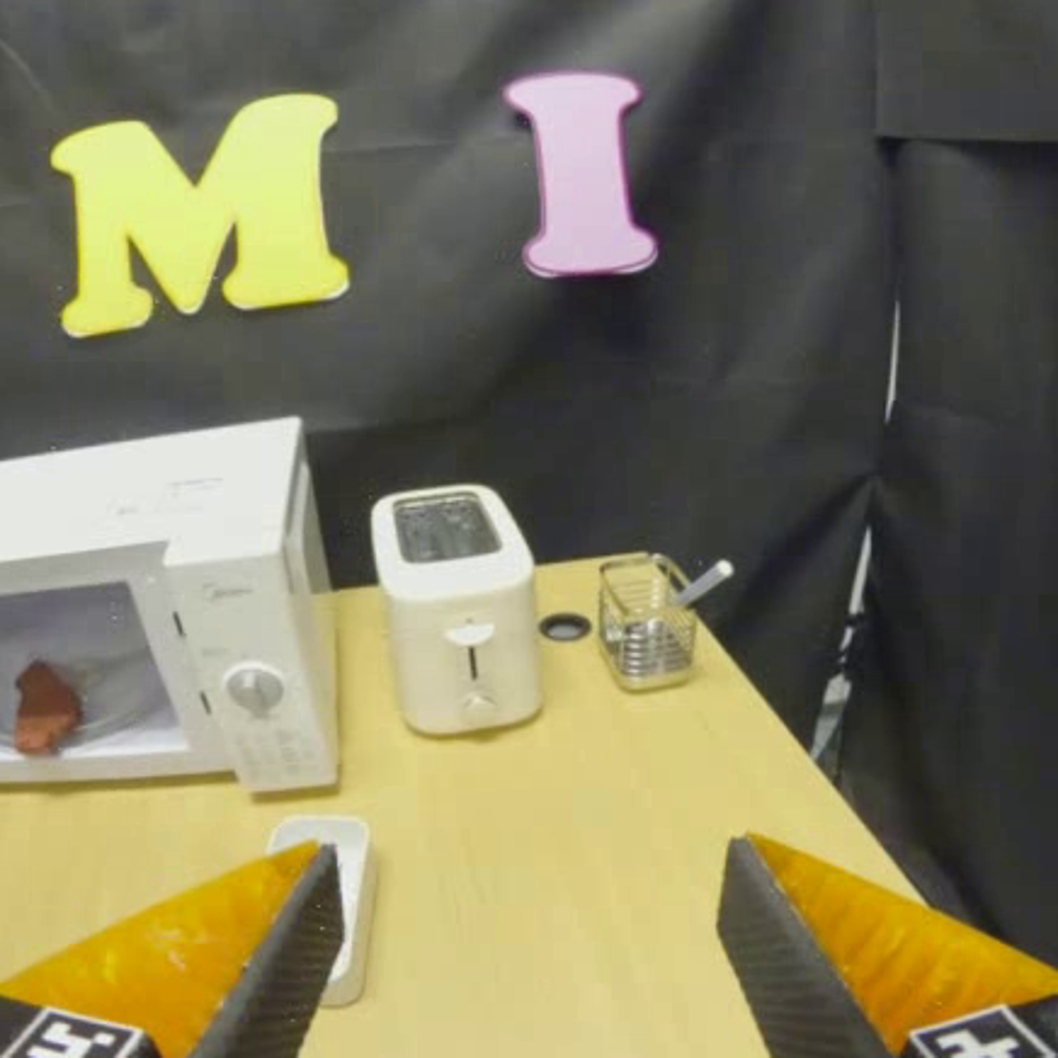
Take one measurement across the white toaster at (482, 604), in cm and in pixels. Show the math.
Real size ~ 12.0 cm
Opposite edges: (389, 619), (533, 596)
Size in pixels = sqrt((533 - 389)**2 + (619 - 596)**2) = 146 px
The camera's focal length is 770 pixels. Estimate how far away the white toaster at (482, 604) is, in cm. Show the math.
Distance = focal length * real size / size in pixels = 770 * 12.0 / 146 = 63.3 cm
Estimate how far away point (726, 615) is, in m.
1.186
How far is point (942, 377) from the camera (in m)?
0.888
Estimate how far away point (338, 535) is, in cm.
100.8
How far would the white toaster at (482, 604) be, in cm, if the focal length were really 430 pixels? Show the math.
Distance = focal length * real size / size in pixels = 430 * 12.0 / 146 = 35.3 cm
